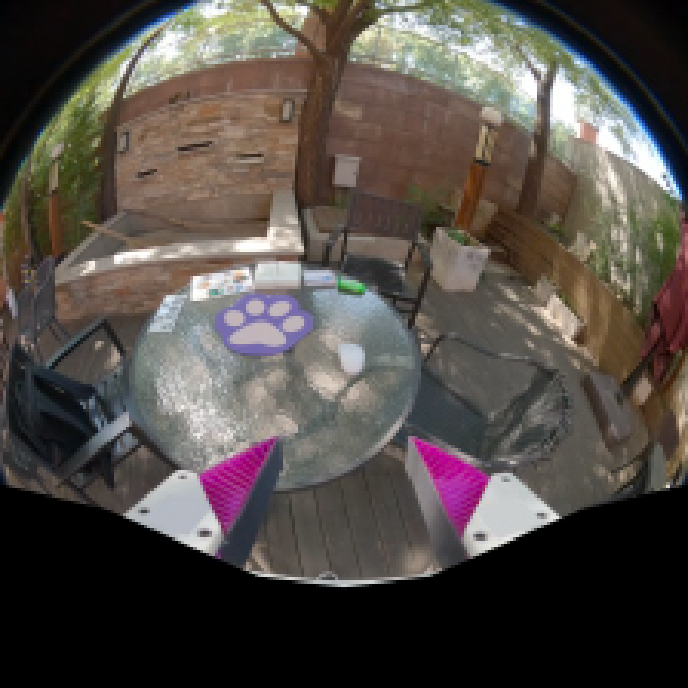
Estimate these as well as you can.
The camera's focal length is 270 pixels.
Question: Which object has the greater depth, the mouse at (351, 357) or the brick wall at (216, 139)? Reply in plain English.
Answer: The brick wall is the more distant one.

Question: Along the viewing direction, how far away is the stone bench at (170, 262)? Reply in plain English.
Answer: It's about 149 centimetres away.

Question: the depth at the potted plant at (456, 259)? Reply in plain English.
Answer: That's 229 centimetres.

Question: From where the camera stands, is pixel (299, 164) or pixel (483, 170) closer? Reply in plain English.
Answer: Pixel (483, 170) is closer to the camera.

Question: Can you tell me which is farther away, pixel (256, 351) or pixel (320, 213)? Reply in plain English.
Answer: Looks like pixel (320, 213).

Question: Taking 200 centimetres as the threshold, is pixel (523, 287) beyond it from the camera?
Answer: yes

